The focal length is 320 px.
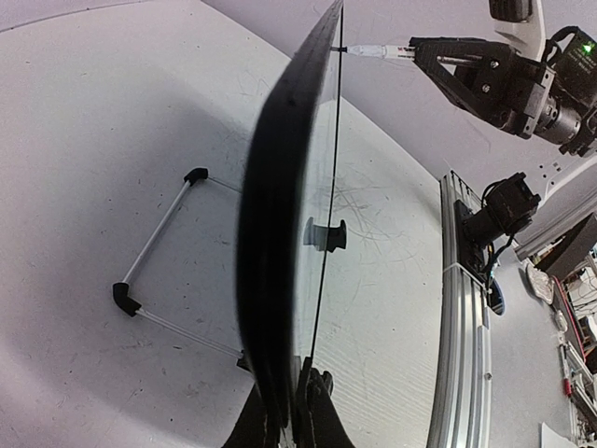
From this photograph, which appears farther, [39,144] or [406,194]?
[406,194]

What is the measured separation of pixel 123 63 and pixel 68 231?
0.856ft

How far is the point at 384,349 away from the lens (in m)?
0.300

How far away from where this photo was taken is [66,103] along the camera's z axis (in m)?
0.260

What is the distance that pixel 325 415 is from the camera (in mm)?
67

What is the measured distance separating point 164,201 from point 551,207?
0.880 m

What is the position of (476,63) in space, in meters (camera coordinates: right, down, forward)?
(0.145, -0.121, 0.199)

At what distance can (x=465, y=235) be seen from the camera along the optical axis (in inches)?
20.61

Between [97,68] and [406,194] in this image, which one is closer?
[97,68]

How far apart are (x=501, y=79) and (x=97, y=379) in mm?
360

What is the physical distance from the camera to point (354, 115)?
61.5 centimetres

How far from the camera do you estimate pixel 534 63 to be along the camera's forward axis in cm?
18.2

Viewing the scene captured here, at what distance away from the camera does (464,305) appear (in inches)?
16.03

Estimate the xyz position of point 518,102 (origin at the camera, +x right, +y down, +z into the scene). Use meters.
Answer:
(0.179, -0.091, 0.194)

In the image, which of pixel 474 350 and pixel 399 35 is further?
pixel 399 35

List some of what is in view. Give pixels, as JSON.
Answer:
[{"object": "thin wire stand", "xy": [159, 230]}]

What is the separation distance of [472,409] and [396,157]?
18.47 inches

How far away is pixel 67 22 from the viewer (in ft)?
1.082
